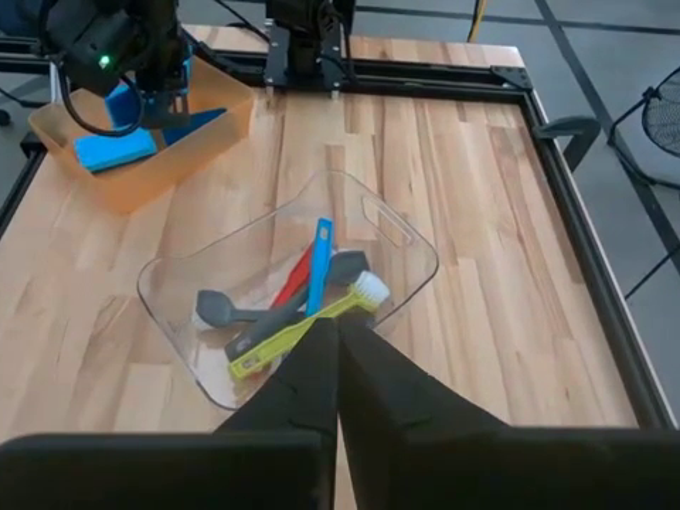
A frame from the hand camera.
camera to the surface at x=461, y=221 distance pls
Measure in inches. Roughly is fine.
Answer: 25 in
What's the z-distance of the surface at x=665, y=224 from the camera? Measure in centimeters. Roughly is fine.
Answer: 188 cm
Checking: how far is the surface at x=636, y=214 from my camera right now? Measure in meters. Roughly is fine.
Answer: 1.89 m
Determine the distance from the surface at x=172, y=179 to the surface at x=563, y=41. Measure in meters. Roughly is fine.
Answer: 2.75 m
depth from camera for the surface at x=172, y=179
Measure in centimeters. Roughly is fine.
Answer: 60 cm
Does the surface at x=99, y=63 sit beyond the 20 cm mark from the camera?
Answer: yep
